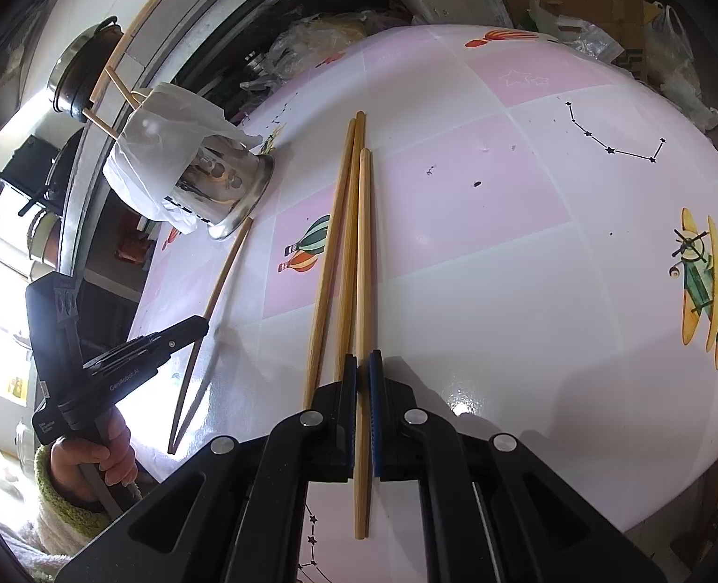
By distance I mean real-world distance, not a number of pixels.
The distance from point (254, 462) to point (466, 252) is 120 millimetres.
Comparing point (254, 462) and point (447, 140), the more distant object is point (447, 140).
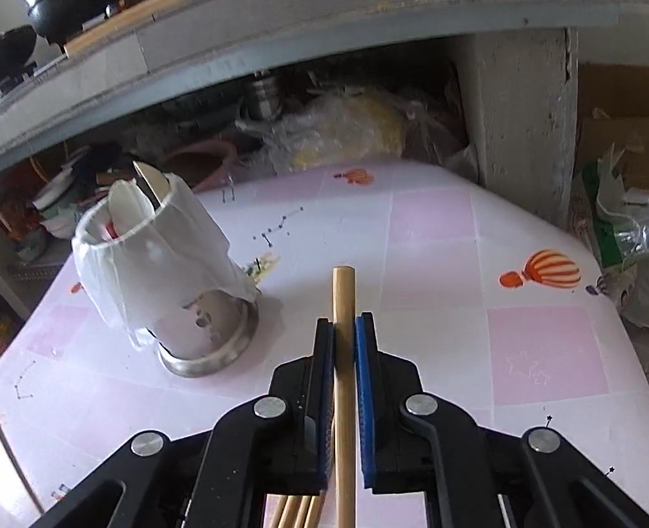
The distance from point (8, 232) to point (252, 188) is 942 millimetres.
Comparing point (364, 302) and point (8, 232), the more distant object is point (8, 232).
